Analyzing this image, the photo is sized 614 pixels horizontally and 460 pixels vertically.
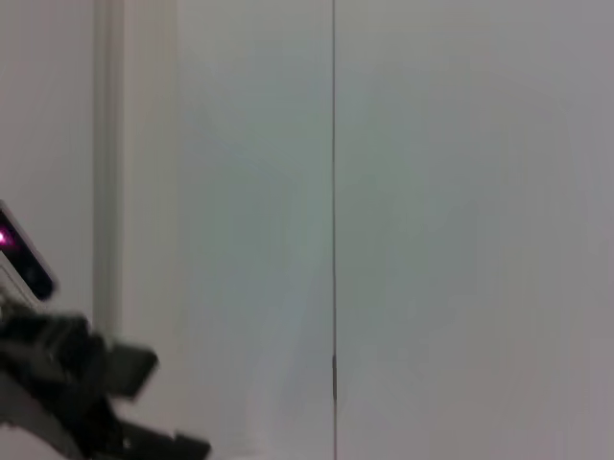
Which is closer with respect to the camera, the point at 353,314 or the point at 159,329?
the point at 353,314

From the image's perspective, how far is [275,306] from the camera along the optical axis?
66.9cm

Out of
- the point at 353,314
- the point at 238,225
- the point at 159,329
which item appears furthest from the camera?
the point at 159,329

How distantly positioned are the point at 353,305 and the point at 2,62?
1.016 m

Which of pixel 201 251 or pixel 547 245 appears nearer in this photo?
pixel 547 245

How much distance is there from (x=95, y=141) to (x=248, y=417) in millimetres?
784

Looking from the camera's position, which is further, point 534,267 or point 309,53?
point 309,53

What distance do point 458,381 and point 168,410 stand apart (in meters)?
0.648

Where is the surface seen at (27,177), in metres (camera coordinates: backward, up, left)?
(-1.215, 0.112, 0.593)

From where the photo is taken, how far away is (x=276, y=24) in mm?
651

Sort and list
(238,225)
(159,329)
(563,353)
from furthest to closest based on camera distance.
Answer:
(159,329)
(238,225)
(563,353)

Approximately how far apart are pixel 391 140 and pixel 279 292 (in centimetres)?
24.2

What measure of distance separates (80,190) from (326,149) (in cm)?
84.2

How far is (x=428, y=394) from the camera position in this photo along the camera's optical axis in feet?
1.562

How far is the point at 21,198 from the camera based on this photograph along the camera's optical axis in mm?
1211

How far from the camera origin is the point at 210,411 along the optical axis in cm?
80.6

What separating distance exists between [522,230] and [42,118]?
3.644ft

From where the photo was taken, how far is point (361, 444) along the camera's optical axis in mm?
548

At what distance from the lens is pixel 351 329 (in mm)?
555

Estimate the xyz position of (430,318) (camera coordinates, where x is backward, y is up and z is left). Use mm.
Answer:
(-471, -71, -94)

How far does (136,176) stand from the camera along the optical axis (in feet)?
3.655

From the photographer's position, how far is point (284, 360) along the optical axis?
0.653 metres

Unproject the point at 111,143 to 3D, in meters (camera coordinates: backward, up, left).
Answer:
(-1.244, 0.188, 0.429)
